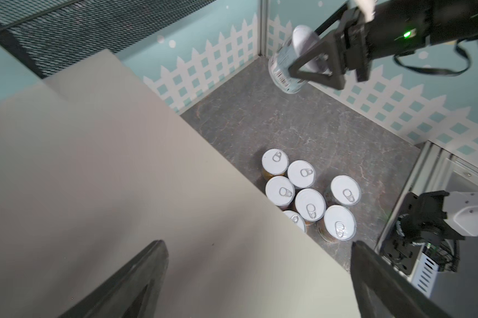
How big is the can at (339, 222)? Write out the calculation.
True span ≈ 9.0 cm
Edge pixels: (317, 227), (355, 219)
Span in the image = sqrt((355 - 317)^2 + (227 - 219)^2) = 39 px
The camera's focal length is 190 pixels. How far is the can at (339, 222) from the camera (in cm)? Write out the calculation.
Distance = focal length * true span / span in the image = 190 * 9.0 / 39 = 43.8 cm
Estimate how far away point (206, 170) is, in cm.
18.9
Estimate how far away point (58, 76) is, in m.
0.255
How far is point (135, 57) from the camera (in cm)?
50.8
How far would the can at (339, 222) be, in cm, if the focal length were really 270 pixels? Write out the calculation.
Distance = focal length * true span / span in the image = 270 * 9.0 / 39 = 62.3 cm
